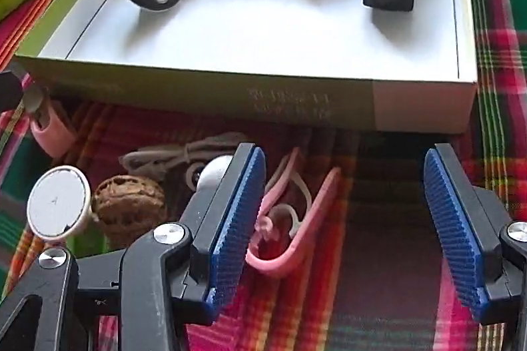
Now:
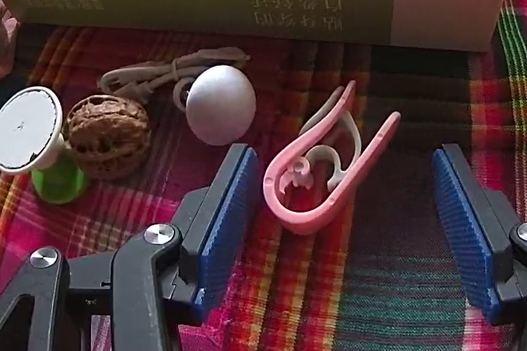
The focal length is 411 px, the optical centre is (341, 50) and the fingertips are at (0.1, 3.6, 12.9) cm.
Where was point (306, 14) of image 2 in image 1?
[298, 106]
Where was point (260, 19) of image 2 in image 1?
[260, 109]
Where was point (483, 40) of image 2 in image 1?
[460, 125]
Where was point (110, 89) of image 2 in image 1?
[131, 167]
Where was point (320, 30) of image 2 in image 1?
[312, 118]
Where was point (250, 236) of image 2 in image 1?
[251, 296]
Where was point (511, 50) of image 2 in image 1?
[488, 131]
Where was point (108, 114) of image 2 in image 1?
[130, 195]
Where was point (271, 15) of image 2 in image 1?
[269, 106]
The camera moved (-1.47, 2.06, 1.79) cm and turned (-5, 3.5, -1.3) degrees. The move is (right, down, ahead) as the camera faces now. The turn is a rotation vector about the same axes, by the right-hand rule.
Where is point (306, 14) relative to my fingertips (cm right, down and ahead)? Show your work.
Same point in image 1: (298, 106)
Lens distortion: small
With the camera's turn undone = (298, 106) rotated by (5, -3.5, 1.3) degrees = (272, 69)
Shift in y = 69 − 14 = 55 px
Pixels from centre = 69 − 50 = 19 px
Depth = (focal length × move down − pixels from centre × move ahead) ÷ shift = (411 × 2.06 − 19 × 1.79) ÷ 55 = (846.66 − 34.01) ÷ 55 = 812.65 ÷ 55 = 14.8 cm
Right of the camera = (x − centre x) × depth ÷ focal length = (306 − 341) × 14.8 ÷ 411 = -1.3 cm
Down from the camera = (y − centre y) × depth ÷ focal length = (14 − 50) × 14.8 ÷ 411 = -1.3 cm
Offset = (right, down, depth) − fingertips = (-1.3, -1.3, 14.8) − (0.1, 3.6, 12.9) = (-1.4, -4.9, 1.9) cm
Would the fingertips close on that exact spot? no
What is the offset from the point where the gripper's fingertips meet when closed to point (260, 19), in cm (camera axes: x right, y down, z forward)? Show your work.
Same point in image 1: (260, 109)
Lens distortion: small
With the camera's turn undone = (260, 109) rotated by (5, -3.5, 1.3) degrees = (233, 71)
Shift in y = 71 − 19 = 52 px
Pixels from centre = 71 − 50 = 21 px
Depth = (focal length × move down − pixels from centre × move ahead) ÷ shift = (411 × 2.06 − 21 × 1.79) ÷ 52 = (846.66 − 37.59) ÷ 52 = 809.07 ÷ 52 = 15.6 cm
Right of the camera = (x − centre x) × depth ÷ focal length = (260 − 341) × 15.6 ÷ 411 = -3.1 cm
Down from the camera = (y − centre y) × depth ÷ focal length = (19 − 50) × 15.6 ÷ 411 = -1.2 cm
Offset = (right, down, depth) − fingertips = (-3.1, -1.2, 15.6) − (0.1, 3.6, 12.9) = (-3.2, -4.8, 2.7) cm
Would the fingertips close on that exact spot? no
